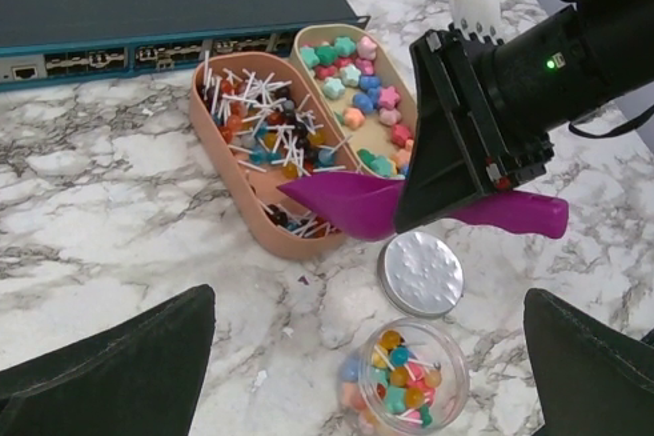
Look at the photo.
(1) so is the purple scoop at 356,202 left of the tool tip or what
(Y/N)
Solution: Y
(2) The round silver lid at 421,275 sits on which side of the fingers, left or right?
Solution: right
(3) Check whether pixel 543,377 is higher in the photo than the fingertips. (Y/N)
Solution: N
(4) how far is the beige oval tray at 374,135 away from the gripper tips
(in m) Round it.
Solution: 0.40 m
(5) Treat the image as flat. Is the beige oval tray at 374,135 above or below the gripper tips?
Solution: above
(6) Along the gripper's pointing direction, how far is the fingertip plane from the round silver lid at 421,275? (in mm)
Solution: 195 mm
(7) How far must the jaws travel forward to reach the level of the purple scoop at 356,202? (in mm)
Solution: 174 mm
